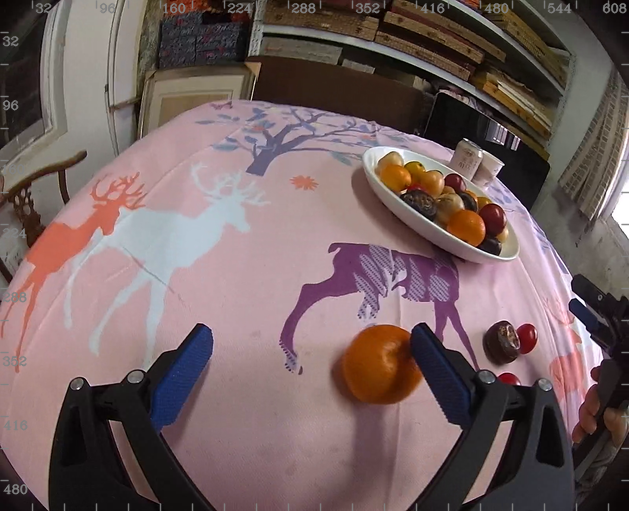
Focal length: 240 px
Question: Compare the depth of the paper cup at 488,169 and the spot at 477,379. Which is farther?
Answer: The paper cup at 488,169

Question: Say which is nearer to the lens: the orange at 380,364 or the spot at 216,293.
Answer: The orange at 380,364

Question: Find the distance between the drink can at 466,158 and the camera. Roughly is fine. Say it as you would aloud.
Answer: Forty-one centimetres

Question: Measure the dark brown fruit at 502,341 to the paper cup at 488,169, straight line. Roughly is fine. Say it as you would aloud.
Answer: Forty-six centimetres

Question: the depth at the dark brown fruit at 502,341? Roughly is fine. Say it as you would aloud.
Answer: Fifteen centimetres

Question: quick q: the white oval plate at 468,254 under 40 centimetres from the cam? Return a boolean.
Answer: True

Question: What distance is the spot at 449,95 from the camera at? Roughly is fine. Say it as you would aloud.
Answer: Eighty-three centimetres

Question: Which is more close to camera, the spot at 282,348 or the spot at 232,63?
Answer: The spot at 282,348

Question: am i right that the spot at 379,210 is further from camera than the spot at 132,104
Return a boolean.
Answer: False

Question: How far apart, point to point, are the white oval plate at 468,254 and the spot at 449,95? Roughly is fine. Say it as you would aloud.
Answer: One hundred thirteen centimetres

